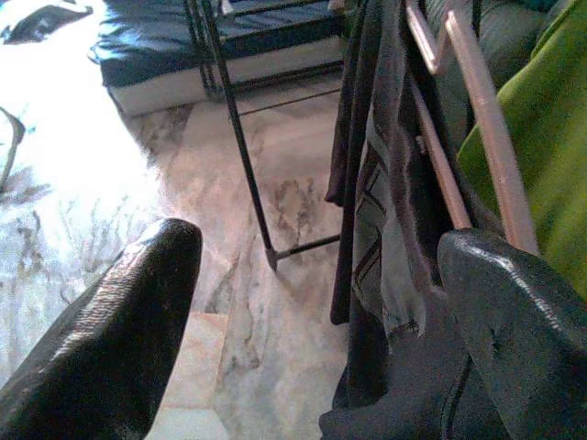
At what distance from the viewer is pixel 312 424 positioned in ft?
2.333

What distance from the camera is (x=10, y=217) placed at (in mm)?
1069

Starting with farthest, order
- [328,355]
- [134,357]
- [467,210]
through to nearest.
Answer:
1. [328,355]
2. [467,210]
3. [134,357]

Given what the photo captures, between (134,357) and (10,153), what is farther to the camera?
(10,153)

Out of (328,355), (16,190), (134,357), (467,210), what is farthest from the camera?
(16,190)

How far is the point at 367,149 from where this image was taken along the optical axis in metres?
0.307

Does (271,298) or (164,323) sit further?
(271,298)

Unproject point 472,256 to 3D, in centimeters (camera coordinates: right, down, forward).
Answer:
(3.9, 0.8, 8.4)

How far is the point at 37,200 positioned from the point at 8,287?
0.299 meters

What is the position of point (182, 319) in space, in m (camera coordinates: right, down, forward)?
(-0.026, 0.023, 0.085)

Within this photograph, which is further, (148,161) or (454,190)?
(148,161)

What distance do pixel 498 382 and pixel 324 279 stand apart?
32.84 inches

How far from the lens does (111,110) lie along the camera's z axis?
53.89 inches

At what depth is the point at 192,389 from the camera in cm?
76.1

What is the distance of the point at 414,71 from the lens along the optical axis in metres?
0.200

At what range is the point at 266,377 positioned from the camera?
0.769 m

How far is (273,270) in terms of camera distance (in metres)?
0.919

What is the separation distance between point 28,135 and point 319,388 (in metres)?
1.296

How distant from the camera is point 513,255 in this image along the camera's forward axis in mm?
75

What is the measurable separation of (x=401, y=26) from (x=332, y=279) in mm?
737

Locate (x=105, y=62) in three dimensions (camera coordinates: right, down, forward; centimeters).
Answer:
(-61.0, -49.4, 117.4)

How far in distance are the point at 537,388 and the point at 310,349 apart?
77.8cm
